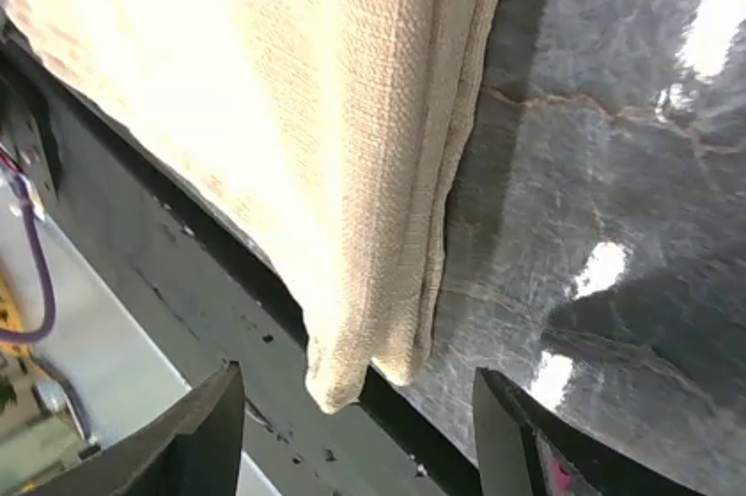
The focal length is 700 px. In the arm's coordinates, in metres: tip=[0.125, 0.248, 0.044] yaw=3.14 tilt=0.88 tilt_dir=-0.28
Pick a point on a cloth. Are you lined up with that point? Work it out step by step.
Cloth: pixel (277, 20)
Spot straight below the gripper: (464, 319)
Error right in the image ≈ -0.055 m
Error up in the image ≈ 0.060 m
Image right, in the arm's axes = (cos(yaw), sin(yaw)) = (cos(3.14), sin(3.14)) = (-1.000, 0.002)
Image up, in the arm's axes = (-sin(yaw), cos(yaw)) = (-0.002, -1.000)
Move = error right · image right + error up · image up = -0.055 · (-1.000, 0.002) + 0.060 · (-0.002, -1.000) = (0.055, -0.060) m
New position = tip + move = (0.125, 0.248) + (0.055, -0.060) = (0.180, 0.188) m
Distance to move = √(0.055² + (-0.060)²) = 0.081 m
Lined up (within 0.02 m)? 0.081 ≥ 0.02, so no
